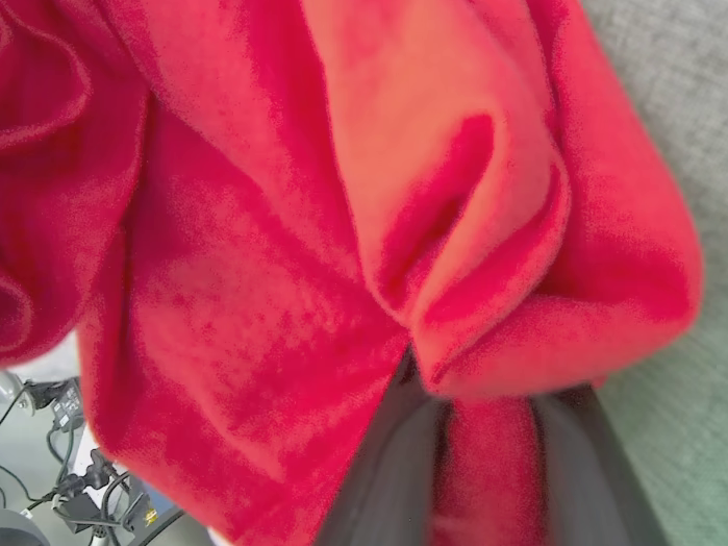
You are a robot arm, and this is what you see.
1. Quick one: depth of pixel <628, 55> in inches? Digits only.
2.6
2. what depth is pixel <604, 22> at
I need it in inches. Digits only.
2.7
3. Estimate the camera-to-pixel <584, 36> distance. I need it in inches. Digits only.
2.7
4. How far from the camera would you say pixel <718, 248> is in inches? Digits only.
2.5
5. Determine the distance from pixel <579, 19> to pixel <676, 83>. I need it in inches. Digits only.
0.7
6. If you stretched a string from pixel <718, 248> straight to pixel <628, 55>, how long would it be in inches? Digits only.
1.2
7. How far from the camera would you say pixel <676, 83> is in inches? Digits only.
2.5
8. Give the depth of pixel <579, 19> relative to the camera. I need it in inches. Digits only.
2.7
